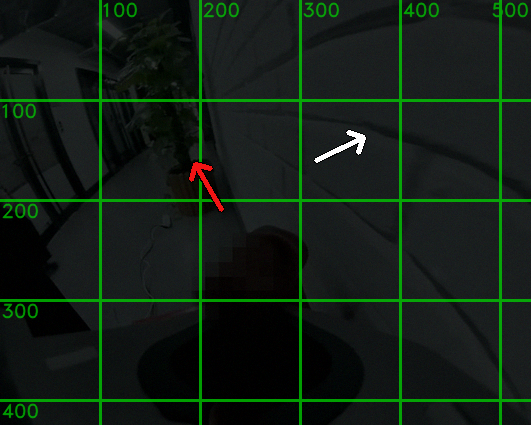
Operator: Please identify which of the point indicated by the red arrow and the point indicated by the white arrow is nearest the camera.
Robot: The point indicated by the white arrow.
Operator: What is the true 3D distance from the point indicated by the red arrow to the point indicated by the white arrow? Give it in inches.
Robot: 57.7in.
